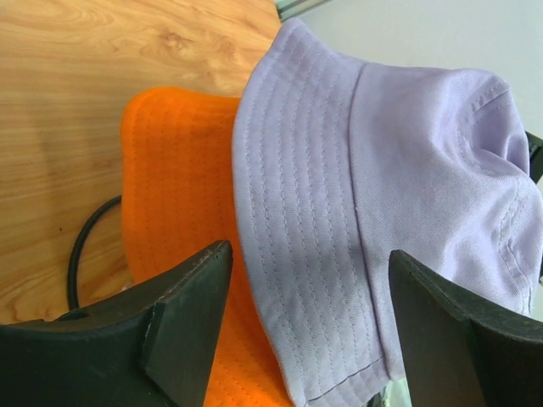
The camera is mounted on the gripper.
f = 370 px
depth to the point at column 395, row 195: 15.4 centimetres
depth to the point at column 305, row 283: 15.0 centimetres
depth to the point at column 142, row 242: 17.6 centimetres
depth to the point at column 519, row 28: 61.7 centimetres
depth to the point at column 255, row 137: 15.9 centimetres
